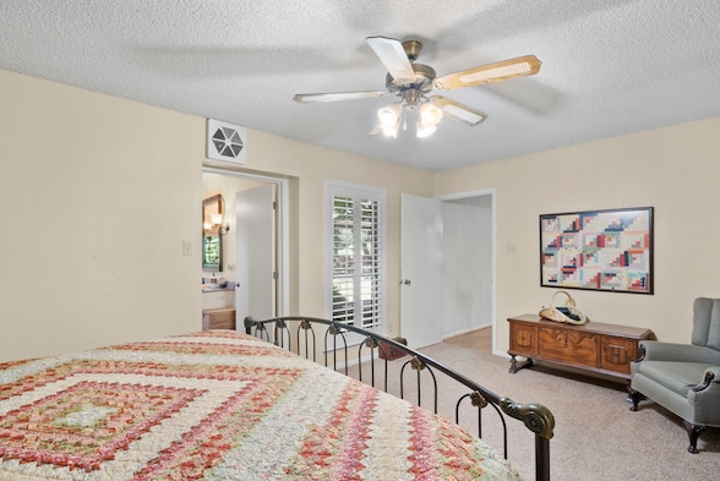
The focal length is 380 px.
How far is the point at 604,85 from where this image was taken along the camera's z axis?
252cm

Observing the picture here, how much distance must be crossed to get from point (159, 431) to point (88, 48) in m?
2.11

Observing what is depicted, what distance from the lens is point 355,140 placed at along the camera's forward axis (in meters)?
3.76

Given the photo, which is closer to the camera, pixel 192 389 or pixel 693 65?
pixel 192 389

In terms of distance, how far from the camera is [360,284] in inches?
169

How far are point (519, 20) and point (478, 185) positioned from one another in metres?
3.08

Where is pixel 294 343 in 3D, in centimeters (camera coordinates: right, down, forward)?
(-67, 105, 380)

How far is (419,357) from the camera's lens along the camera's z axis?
1.66 metres

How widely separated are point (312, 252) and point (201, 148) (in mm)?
1428

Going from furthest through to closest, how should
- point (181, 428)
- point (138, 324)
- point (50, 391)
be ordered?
point (138, 324)
point (50, 391)
point (181, 428)

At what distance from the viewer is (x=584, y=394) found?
3253 millimetres

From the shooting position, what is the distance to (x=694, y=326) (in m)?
2.98

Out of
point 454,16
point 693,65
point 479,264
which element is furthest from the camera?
point 479,264

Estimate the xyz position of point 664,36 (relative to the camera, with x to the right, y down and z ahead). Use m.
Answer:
(1.56, -1.05, 1.95)

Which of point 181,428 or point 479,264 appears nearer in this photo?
point 181,428

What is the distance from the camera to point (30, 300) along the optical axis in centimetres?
240

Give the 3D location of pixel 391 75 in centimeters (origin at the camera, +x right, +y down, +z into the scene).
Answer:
(16, -85, 195)

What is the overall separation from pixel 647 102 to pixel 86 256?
4187 millimetres

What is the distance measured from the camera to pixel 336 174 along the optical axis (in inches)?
162

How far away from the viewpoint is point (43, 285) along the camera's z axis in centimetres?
245

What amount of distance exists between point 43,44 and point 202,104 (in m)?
0.97

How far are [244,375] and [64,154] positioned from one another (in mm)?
2117

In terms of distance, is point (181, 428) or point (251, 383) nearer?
point (181, 428)
